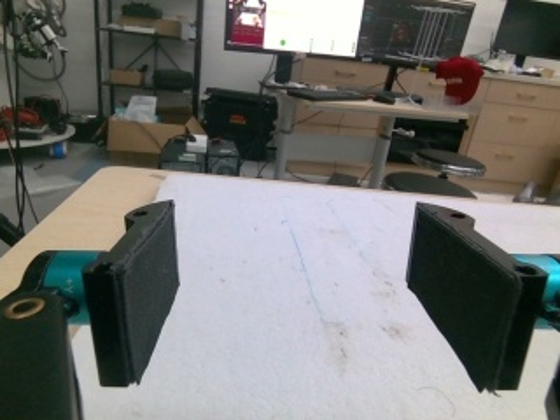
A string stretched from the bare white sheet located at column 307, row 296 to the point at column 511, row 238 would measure eleven inches.
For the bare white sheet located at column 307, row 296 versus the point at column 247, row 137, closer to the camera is the bare white sheet located at column 307, row 296.
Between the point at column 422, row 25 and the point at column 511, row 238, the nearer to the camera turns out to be the point at column 511, row 238.
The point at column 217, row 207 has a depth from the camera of fifteen inches.
